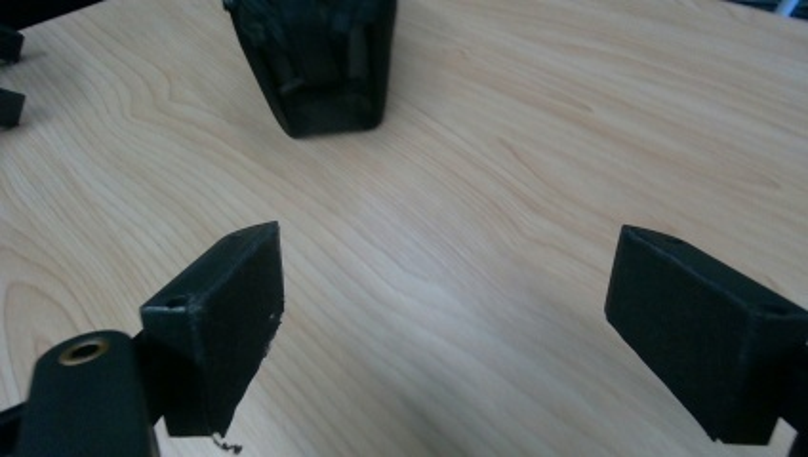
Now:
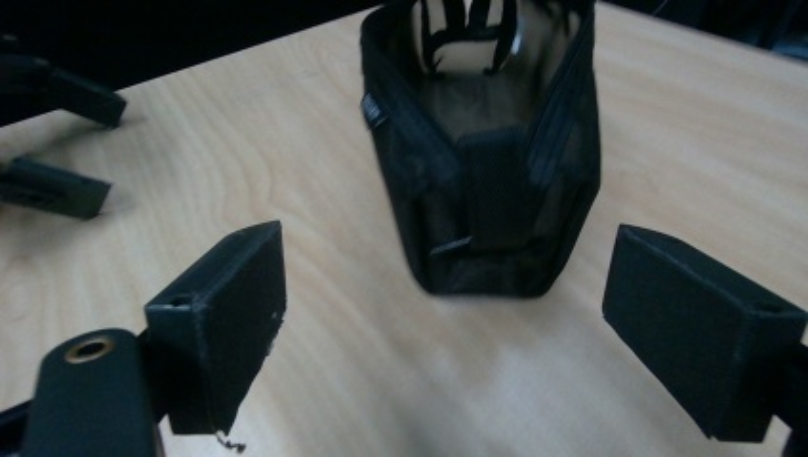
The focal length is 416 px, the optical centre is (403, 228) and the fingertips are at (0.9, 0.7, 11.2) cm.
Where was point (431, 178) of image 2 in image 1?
[269, 35]
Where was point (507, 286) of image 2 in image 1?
[348, 123]
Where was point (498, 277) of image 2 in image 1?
[339, 118]
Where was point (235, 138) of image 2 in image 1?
[134, 59]
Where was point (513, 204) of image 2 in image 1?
[325, 44]
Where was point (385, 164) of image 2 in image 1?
[240, 35]
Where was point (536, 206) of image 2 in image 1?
[344, 49]
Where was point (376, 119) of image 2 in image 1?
[232, 4]
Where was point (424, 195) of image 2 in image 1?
[265, 45]
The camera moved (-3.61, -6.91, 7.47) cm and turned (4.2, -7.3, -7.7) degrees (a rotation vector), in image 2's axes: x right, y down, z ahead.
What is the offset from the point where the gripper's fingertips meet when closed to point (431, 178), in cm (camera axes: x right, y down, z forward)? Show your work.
In image 1: (269, 35)
Lens distortion: small
With the camera's turn undone = (269, 35) rotated by (-4.2, 7.3, 7.7) degrees = (352, 64)
Disparity in y = 64 - 178 = -114 px
Pixels from centre = 64 - 228 = -164 px
Depth = (focal length * move down - pixels from centre * move ahead) / disparity = (416 * (-6.91) - (-164) * 7.47) / (-114) = (-2874.56 - (-1225.08)) / (-114) = -1649.48 / (-114) = 14.5 cm
Right of the camera = (x - centre x) * depth / focal length = (431 - 403) * 14.5 / 416 = 1.0 cm
Down from the camera = (y - centre y) * depth / focal length = (178 - 228) * 14.5 / 416 = -1.7 cm
Offset = (right, down, depth) - fingertips = (1.0, -1.7, 14.5) - (0.9, 0.7, 11.2) = (0.1, -2.4, 3.3) cm
If I closed now, would that point be between the fingertips? no
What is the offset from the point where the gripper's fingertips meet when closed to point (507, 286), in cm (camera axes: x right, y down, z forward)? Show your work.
In image 1: (348, 123)
Lens distortion: small
With the camera's turn undone = (348, 123) rotated by (-4.2, 7.3, 7.7) degrees = (414, 153)
Disparity in y = 153 - 286 = -133 px
Pixels from centre = 153 - 228 = -75 px
Depth = (focal length * move down - pixels from centre * move ahead) / disparity = (416 * (-6.91) - (-75) * 7.47) / (-133) = (-2874.56 - (-560.25)) / (-133) = -2314.31 / (-133) = 17.4 cm
Right of the camera = (x - centre x) * depth / focal length = (507 - 403) * 17.4 / 416 = 4.3 cm
Down from the camera = (y - centre y) * depth / focal length = (286 - 228) * 17.4 / 416 = 2.4 cm
Offset = (right, down, depth) - fingertips = (4.3, 2.4, 17.4) - (0.9, 0.7, 11.2) = (3.4, 1.7, 6.2) cm
If I closed now, would that point be between the fingertips? no
